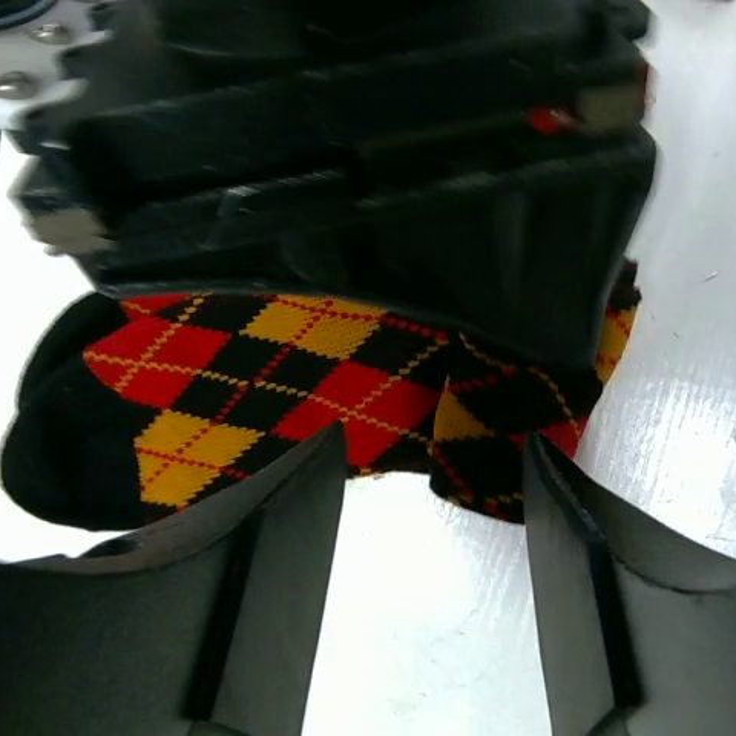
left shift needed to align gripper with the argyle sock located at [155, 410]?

yes

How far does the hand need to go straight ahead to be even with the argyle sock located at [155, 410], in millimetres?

40

